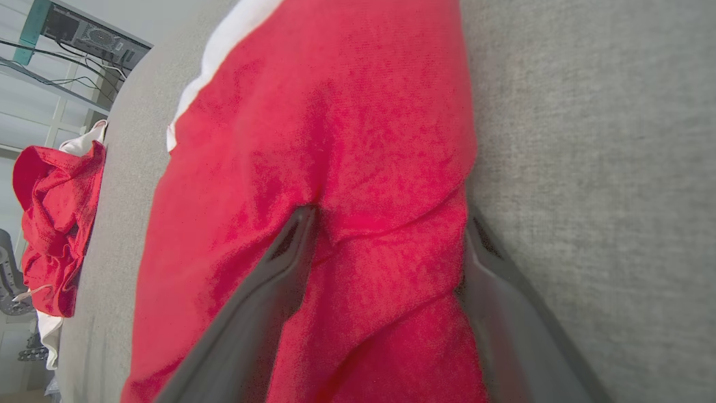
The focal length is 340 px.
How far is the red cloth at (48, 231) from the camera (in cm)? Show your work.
Actual size ≈ 17.5 cm
Endpoints: (36, 308), (61, 151)
Size in pixels = √((61 - 36)² + (308 - 151)²) = 159 px
Depth = focal length · actual size / size in pixels = 340 · 17.5 / 159 = 37.4 cm
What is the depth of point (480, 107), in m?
0.093
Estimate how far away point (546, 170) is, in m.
0.077
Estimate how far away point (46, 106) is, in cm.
189.2
